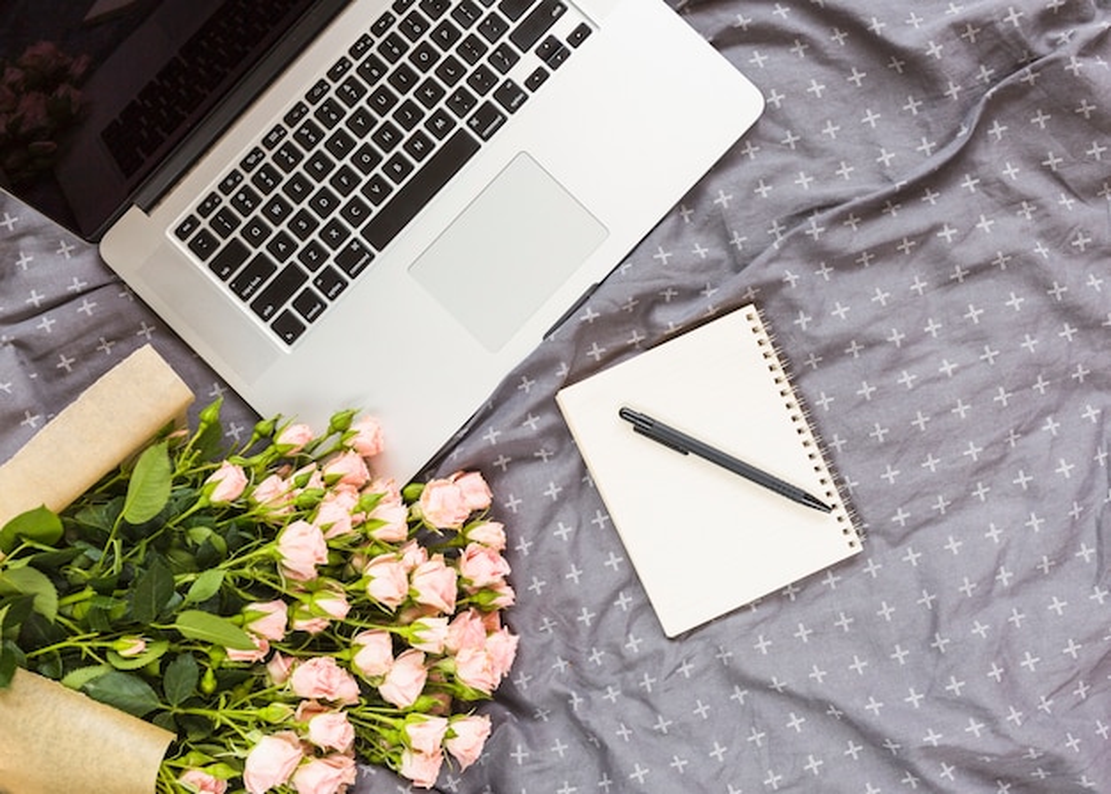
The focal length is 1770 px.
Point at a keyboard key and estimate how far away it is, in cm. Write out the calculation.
Pixel: (419, 189)
Endpoints: (370, 242), (471, 137)
Span in the image = sqrt((471 - 370)**2 + (242 - 137)**2) = 146 px
Actual span ~ 9.2 cm
Distance from the camera = focal length * actual span / span in the image = 1770 * 9.2 / 146 = 111.5 cm
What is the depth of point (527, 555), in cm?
114.6
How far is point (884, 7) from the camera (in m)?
1.132
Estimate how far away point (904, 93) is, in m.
1.138
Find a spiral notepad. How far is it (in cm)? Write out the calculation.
Pixel: (696, 498)
Endpoints: (661, 345), (760, 597)
Span in the image = sqrt((760 - 661)**2 + (597 - 345)**2) = 271 px
Actual span ~ 17.2 cm
Distance from the camera = focal length * actual span / span in the image = 1770 * 17.2 / 271 = 112.3 cm
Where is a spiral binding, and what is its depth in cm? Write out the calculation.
Pixel: (804, 427)
Endpoints: (751, 308), (858, 547)
Span in the image = sqrt((858 - 751)**2 + (547 - 308)**2) = 262 px
Actual span ~ 16.7 cm
Distance from the camera = focal length * actual span / span in the image = 1770 * 16.7 / 262 = 112.8 cm
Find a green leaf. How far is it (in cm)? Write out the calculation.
Pixel: (149, 485)
Endpoints: (135, 523), (164, 441)
Span in the image = sqrt((164 - 135)**2 + (523 - 441)**2) = 87 px
Actual span ~ 4.8 cm
Distance from the camera = focal length * actual span / span in the image = 1770 * 4.8 / 87 = 97.7 cm
